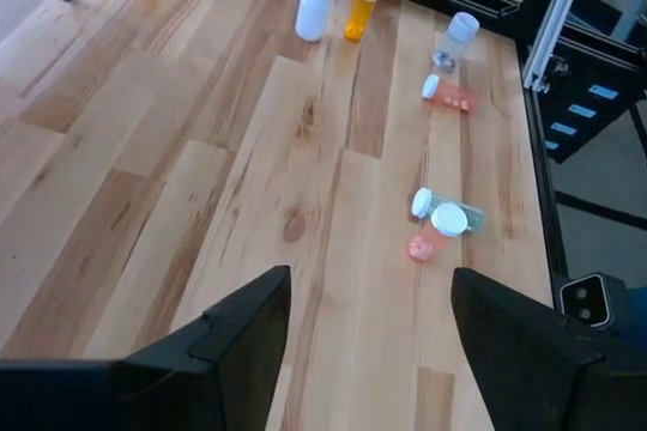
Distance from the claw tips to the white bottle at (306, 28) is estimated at 15.9 in.
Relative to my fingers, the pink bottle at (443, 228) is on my right.
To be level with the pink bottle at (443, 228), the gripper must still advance 7.0 in.
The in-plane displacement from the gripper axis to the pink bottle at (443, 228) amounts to 2.6 in right and 2.0 in down.
